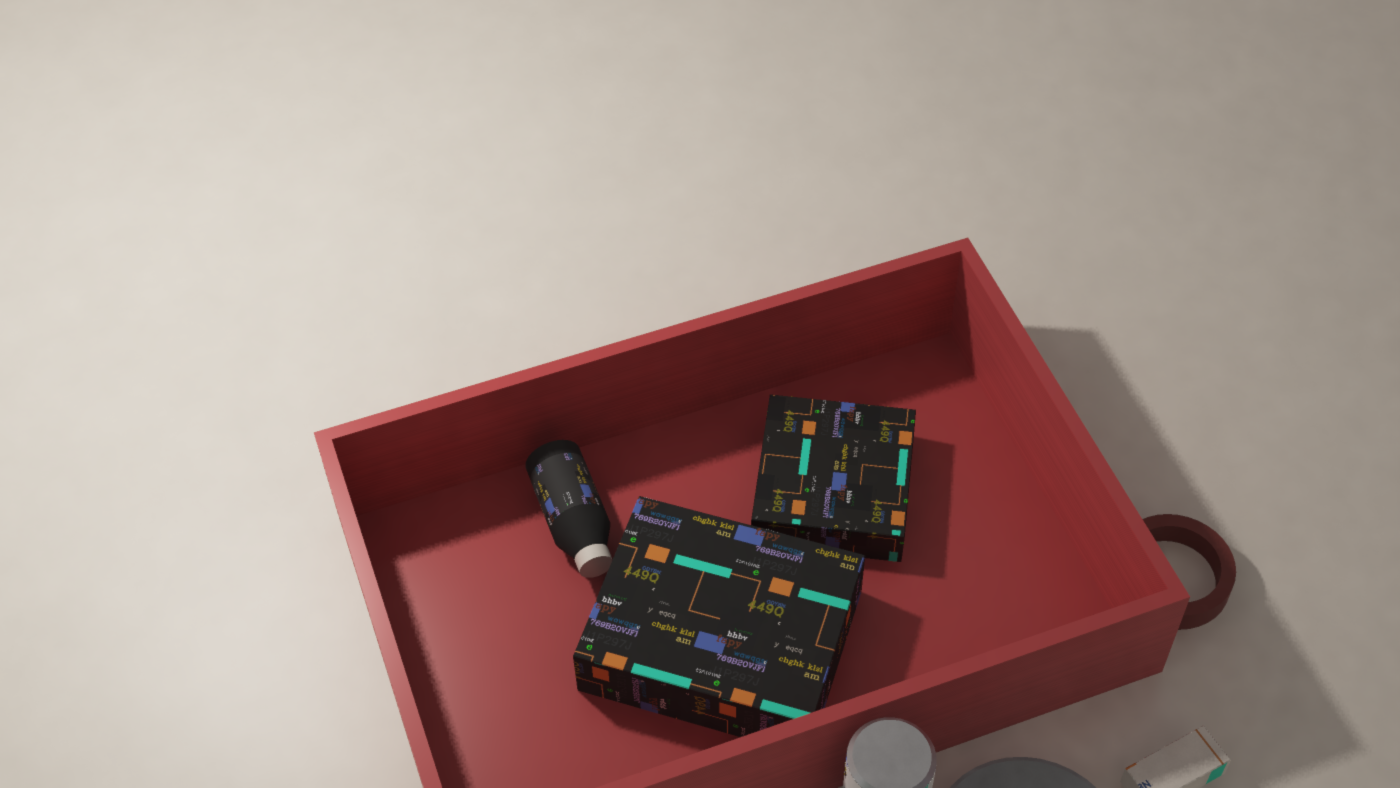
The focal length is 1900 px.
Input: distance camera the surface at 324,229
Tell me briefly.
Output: I'd estimate 1.88 m.
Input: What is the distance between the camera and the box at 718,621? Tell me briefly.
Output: It's 1.53 m away.
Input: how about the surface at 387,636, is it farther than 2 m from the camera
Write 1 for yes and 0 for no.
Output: 0
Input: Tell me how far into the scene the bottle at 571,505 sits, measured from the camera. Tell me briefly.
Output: It's about 1.61 m away.
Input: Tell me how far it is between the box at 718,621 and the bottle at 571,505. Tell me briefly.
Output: About 0.17 m.
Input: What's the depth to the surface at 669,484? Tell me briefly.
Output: It's about 1.69 m away.
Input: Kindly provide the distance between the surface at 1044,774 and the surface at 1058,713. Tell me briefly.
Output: My estimate is 0.07 m.
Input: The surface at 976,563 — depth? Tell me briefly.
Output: I'd estimate 1.63 m.
